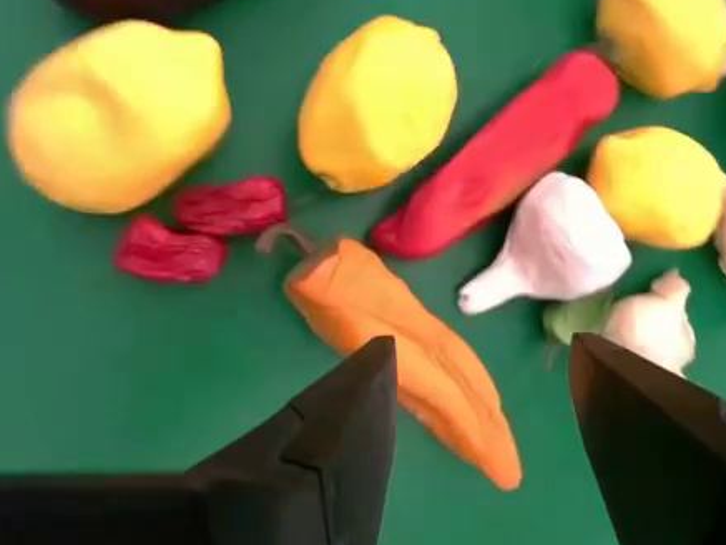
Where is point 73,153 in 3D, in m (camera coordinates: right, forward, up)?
(-0.085, 0.169, 0.035)

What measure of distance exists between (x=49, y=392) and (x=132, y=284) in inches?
1.89

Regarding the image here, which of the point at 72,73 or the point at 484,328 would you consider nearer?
the point at 72,73

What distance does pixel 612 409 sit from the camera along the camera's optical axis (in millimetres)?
80

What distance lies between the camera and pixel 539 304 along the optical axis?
0.26m

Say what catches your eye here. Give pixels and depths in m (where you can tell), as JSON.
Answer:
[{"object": "carrot", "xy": [404, 349]}, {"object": "garlic bulb", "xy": [552, 243], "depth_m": 0.221}, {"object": "red pepper", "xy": [497, 153], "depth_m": 0.219}]

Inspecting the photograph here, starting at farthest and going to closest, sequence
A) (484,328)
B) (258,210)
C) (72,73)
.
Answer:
(484,328), (258,210), (72,73)

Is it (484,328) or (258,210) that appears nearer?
(258,210)

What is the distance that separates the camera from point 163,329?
0.717 feet

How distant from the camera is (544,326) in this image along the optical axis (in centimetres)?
25.9

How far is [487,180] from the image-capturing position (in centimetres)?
21.9

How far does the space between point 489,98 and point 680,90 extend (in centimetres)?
9.0

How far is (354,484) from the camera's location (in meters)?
0.08

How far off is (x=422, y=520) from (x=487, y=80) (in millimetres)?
207

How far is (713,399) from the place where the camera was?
68 millimetres

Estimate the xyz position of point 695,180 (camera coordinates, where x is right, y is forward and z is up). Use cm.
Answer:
(15.0, 22.8, 4.2)

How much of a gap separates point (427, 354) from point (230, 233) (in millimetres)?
88

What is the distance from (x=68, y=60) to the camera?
16.5 centimetres
